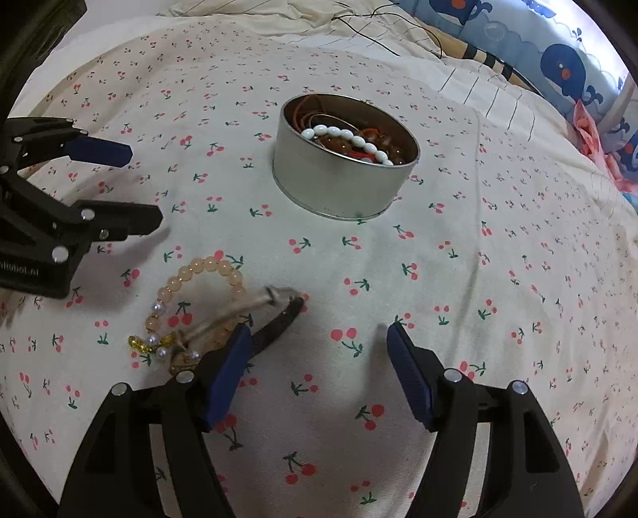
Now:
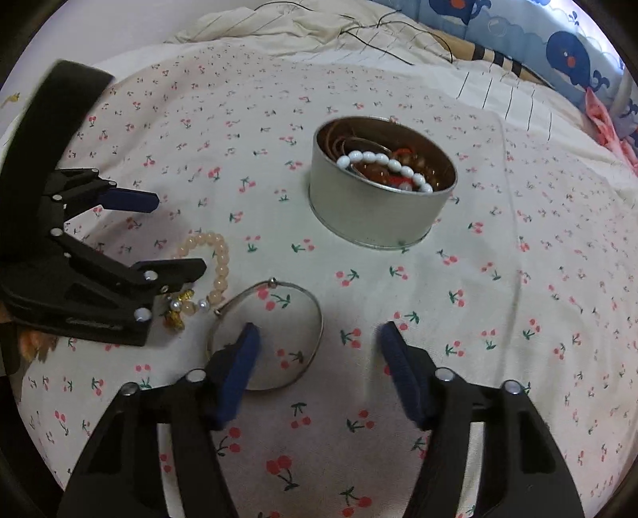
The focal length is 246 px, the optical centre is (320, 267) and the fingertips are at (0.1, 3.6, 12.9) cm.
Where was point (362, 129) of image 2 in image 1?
[333, 108]
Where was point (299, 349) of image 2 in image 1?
[250, 312]
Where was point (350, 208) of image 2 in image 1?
[309, 176]
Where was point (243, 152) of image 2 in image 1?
[216, 122]
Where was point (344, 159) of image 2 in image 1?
[309, 131]
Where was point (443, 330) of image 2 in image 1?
[394, 300]
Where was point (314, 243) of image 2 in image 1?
[271, 209]
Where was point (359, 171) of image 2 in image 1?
[321, 143]
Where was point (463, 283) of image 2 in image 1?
[418, 257]
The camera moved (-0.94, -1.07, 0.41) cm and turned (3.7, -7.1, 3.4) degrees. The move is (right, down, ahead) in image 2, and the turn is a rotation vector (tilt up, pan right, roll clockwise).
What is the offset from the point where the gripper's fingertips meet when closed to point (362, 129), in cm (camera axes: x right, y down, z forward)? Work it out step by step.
Match in image 1: (333, 108)
Lens distortion: too large to triangulate
Depth by eye ~ 17.2 cm
Right of the camera ~ 3.4 cm
Down from the camera ~ -11.0 cm
From the fingertips = (right, down, depth) - fingertips = (3.4, -11.0, 17.2) - (0.1, 3.6, 12.9) = (3.3, -14.6, 4.3) cm
Would the fingertips close on that exact spot? no
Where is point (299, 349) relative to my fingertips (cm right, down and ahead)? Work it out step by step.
Match in image 1: (250, 312)
Lens distortion: too large to triangulate
Depth by eye ~ 12.0 cm
Right of the camera ~ -1.0 cm
Down from the camera ~ 4.2 cm
From the fingertips = (right, down, depth) - fingertips = (-1.0, 4.2, 12.0) - (0.1, 3.6, 12.9) = (-1.1, 0.6, -0.9) cm
Would the fingertips close on that exact spot? yes
